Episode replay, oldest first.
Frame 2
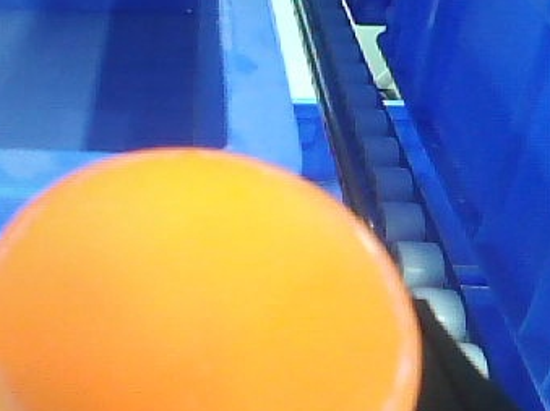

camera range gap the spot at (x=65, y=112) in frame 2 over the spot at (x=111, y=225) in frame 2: 39.5 centimetres
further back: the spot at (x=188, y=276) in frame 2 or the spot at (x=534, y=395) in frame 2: the spot at (x=534, y=395) in frame 2
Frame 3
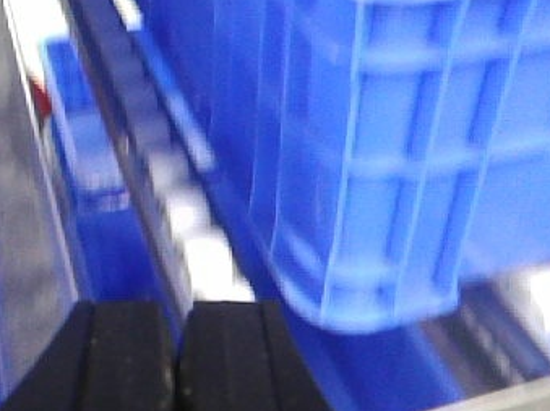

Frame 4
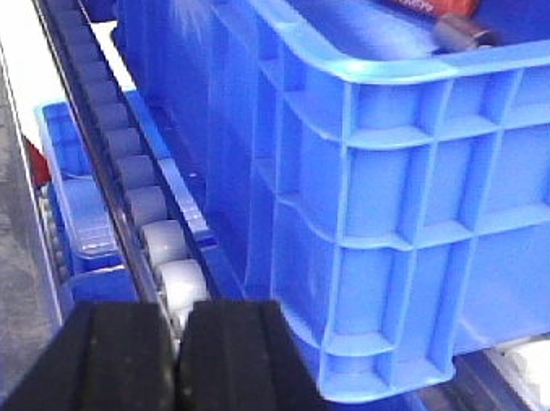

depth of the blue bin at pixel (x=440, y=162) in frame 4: 30.2 centimetres
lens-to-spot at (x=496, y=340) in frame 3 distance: 38.7 centimetres
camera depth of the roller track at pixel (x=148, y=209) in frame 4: 46.9 centimetres
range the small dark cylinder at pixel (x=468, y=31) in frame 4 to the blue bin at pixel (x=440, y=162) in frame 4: 37.8 centimetres
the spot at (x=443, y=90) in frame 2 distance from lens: 48.6 centimetres
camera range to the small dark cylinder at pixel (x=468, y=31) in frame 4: 64.8 centimetres
